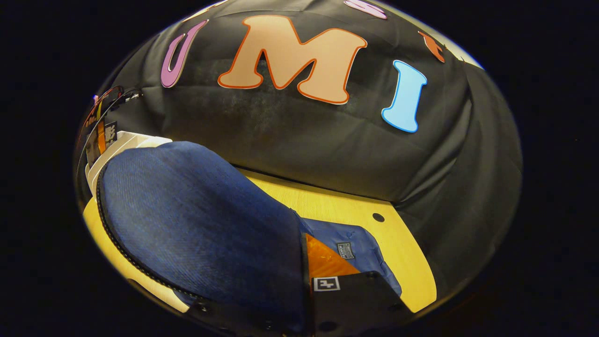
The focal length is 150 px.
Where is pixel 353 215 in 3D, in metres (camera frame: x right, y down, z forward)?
(0.173, 0.160, 0.453)

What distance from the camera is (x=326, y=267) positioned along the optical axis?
8.5 centimetres

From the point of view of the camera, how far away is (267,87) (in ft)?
1.06

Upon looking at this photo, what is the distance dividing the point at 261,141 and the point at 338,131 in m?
0.23

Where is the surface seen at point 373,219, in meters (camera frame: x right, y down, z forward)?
(0.253, 0.185, 0.454)

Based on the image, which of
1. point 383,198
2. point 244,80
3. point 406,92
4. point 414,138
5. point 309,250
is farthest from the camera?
point 383,198

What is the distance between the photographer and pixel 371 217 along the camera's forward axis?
1.517 feet

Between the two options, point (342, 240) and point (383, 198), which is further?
point (383, 198)

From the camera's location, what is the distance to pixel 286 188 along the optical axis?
501 millimetres

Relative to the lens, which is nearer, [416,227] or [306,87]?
[306,87]

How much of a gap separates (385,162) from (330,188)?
231 millimetres

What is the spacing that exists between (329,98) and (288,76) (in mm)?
130

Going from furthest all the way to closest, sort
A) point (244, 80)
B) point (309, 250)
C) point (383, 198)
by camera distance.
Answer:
point (383, 198), point (244, 80), point (309, 250)

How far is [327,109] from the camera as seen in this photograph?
37.1 cm

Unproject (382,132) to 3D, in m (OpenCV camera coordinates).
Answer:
(0.260, -0.146, 0.411)

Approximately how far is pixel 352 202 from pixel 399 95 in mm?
464

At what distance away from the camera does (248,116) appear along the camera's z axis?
1.230 feet

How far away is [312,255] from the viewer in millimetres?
98

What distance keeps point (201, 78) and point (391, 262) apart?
79.3 cm

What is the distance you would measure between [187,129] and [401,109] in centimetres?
71.8

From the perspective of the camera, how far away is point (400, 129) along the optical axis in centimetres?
40.2

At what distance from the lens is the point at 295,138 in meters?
0.42

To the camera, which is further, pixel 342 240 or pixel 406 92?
pixel 406 92
